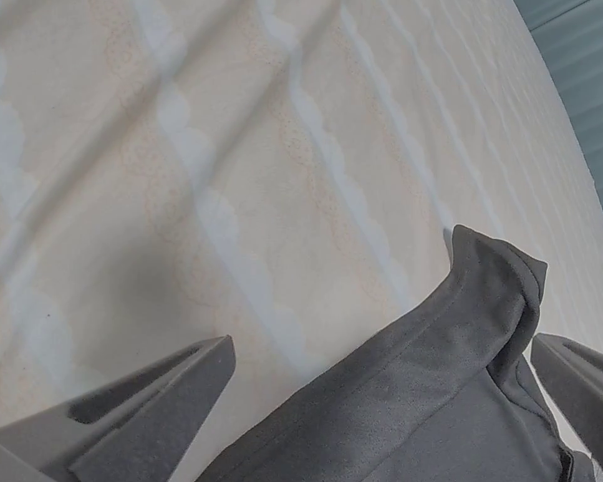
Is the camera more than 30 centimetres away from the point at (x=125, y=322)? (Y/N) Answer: N.
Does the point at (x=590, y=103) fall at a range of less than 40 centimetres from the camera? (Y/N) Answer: N.
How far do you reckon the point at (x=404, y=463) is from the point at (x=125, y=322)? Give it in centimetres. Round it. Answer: 15 centimetres.
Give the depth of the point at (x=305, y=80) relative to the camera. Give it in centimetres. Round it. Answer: 17 centimetres.
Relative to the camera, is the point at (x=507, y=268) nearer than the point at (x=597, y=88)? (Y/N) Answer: Y.
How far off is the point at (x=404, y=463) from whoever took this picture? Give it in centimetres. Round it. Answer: 16 centimetres.
